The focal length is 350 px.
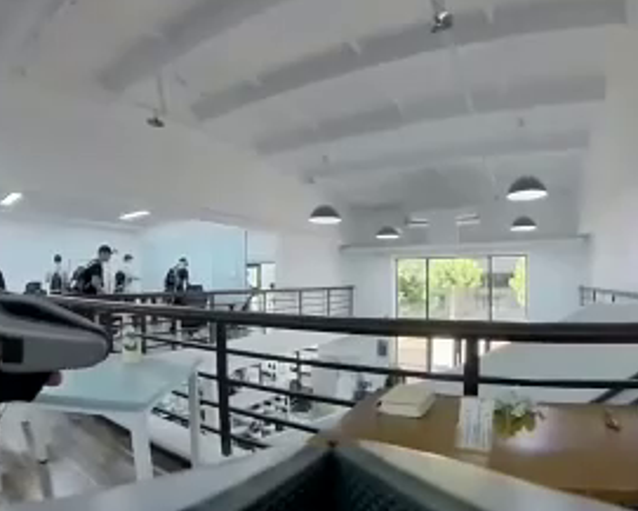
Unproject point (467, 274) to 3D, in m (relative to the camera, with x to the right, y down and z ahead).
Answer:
(2.677, 0.340, 6.114)

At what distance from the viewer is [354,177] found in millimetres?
6454

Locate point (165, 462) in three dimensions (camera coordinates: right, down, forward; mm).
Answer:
(-1010, 1341, 2047)

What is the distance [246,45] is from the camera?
3635 mm

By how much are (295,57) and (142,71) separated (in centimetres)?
176.7

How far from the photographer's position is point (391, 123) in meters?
5.107

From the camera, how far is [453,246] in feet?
20.110

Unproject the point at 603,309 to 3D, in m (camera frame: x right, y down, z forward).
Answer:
(2.104, 0.398, 2.177)

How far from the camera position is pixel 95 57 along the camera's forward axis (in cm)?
340.5

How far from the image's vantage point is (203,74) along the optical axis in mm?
4157

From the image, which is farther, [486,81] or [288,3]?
[486,81]

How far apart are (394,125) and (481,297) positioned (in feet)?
11.131

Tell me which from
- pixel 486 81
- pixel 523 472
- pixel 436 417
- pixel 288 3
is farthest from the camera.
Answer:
pixel 486 81

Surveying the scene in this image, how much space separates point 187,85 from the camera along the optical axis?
4382 millimetres

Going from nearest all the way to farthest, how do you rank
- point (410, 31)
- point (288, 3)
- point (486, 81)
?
1. point (288, 3)
2. point (410, 31)
3. point (486, 81)

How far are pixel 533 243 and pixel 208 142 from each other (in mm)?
5952

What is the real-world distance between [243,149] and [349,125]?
1898 millimetres

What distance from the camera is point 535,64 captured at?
3571 mm

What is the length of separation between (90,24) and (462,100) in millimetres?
4627

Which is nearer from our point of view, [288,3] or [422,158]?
[288,3]

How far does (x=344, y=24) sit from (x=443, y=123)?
2418 mm

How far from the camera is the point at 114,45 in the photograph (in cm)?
327.8

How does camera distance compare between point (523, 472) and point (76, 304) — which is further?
point (76, 304)
